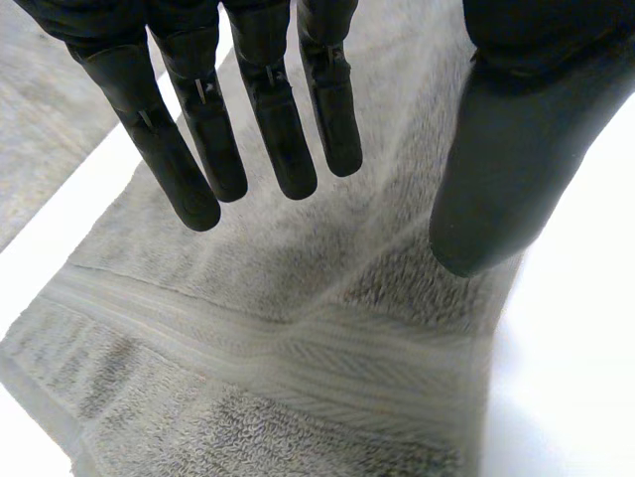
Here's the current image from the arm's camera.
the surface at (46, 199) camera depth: 0.595 m
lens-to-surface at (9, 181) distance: 0.561 m
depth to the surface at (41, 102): 0.583 m
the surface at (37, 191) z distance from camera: 0.587 m
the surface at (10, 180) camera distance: 0.562 m
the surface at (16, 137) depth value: 0.563 m
